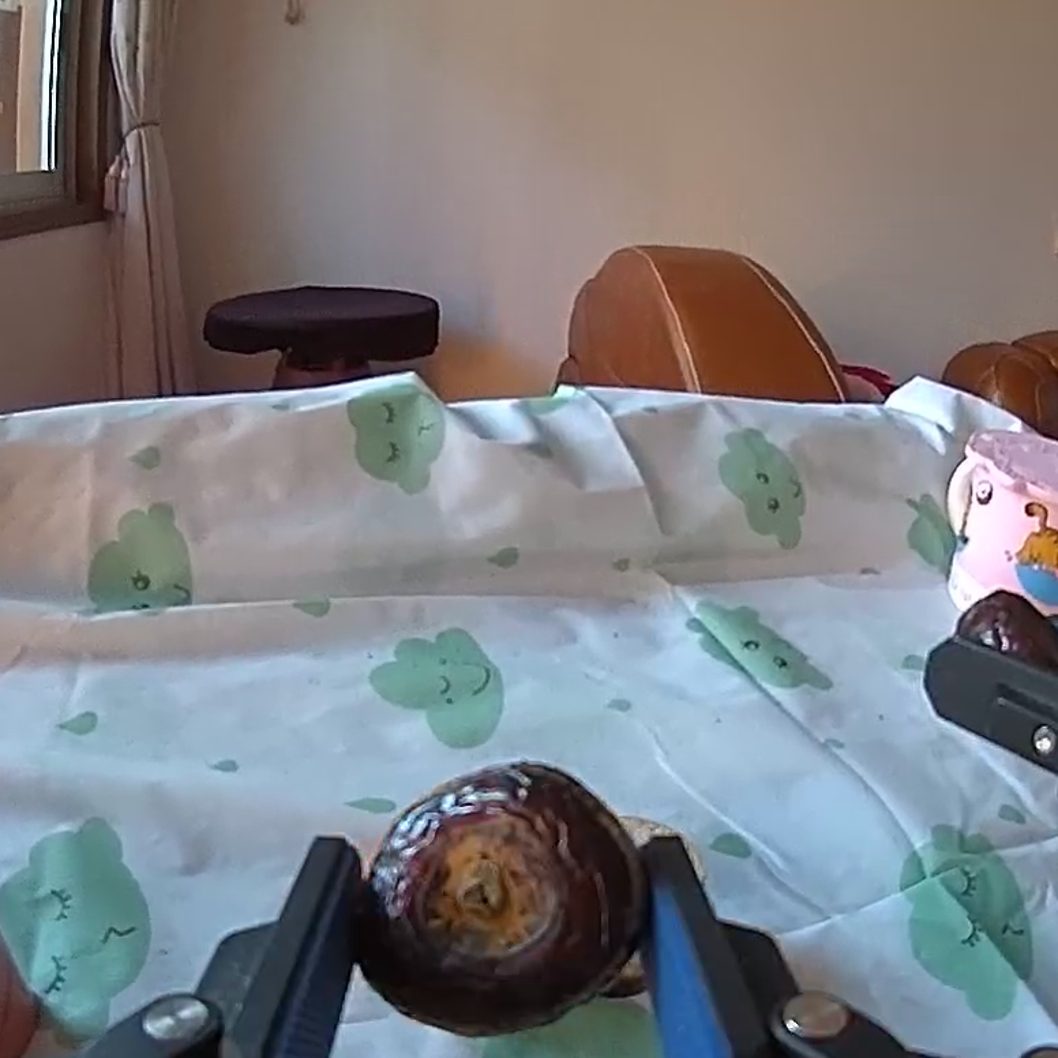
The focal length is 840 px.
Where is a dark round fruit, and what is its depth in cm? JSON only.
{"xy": [507, 888], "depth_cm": 10.5}
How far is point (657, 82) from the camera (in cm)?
191.9
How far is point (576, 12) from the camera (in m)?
1.823
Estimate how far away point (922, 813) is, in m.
0.231
